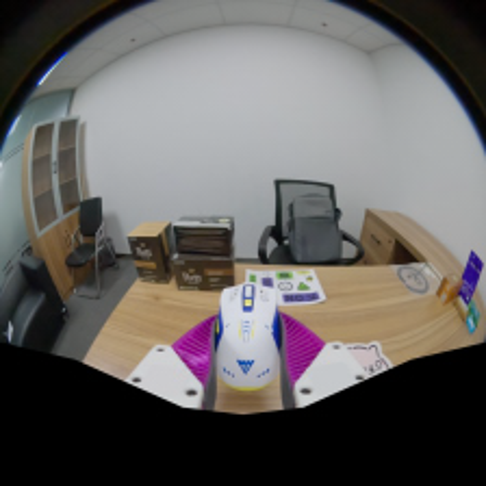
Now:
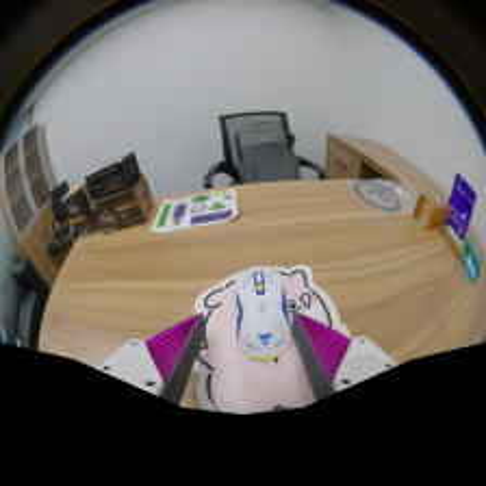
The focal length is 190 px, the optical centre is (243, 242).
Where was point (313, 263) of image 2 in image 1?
[380, 339]
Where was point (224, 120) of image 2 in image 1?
[279, 184]
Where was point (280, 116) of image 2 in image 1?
[329, 187]
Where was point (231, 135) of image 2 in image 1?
[284, 201]
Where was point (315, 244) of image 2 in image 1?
[380, 324]
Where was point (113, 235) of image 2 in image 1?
[194, 295]
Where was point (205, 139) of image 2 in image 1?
[251, 197]
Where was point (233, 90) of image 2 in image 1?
[286, 152]
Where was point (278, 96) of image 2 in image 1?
[325, 165]
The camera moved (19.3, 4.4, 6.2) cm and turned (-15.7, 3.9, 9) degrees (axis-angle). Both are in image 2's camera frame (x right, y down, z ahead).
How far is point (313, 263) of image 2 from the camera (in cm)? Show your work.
Match in image 1: (380, 339)
Lens distortion: too large to triangulate
Depth by eye ~ 29.2 cm
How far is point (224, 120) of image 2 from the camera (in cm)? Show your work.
Match in image 1: (279, 184)
Lens distortion: too large to triangulate
Depth by eye ~ 99.5 cm
